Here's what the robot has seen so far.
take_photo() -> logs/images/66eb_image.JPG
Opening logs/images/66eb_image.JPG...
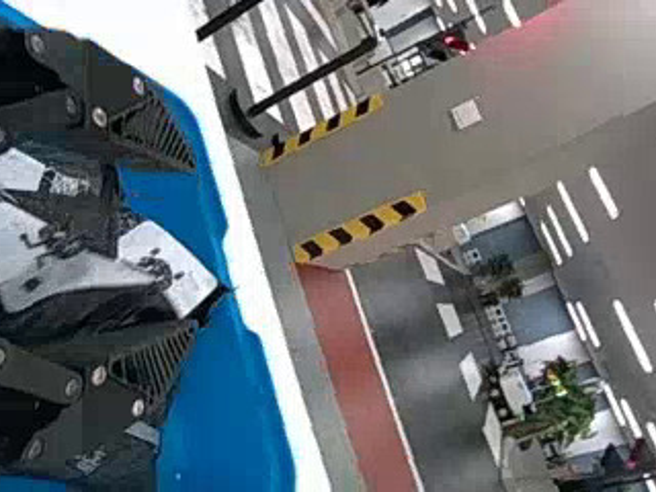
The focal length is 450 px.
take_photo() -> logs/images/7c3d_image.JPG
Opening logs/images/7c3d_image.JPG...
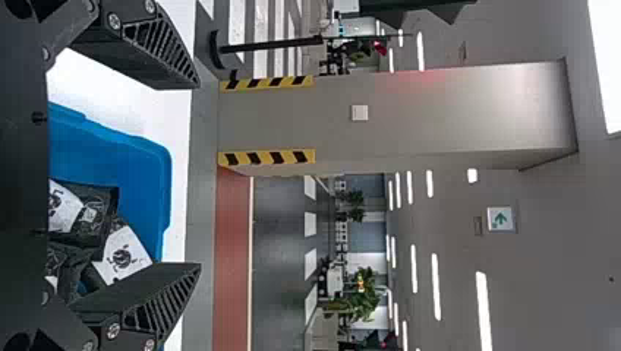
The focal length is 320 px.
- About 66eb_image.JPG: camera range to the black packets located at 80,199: 0.27m
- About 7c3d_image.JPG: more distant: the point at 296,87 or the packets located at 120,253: the point at 296,87
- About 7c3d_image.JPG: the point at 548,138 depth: 2.27m
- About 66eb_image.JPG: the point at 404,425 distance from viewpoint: 3.32m
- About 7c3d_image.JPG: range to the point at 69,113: 0.32m
